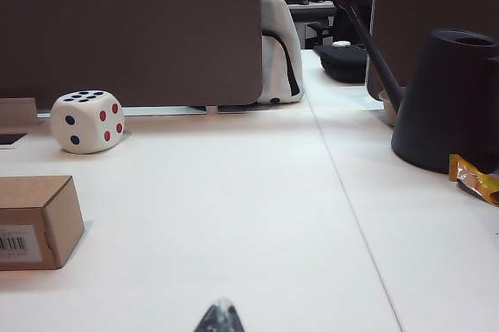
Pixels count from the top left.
1. fingertips to the rectangular box @ (29, 216) under 17cm?
[a] No
[b] Yes
[a] No
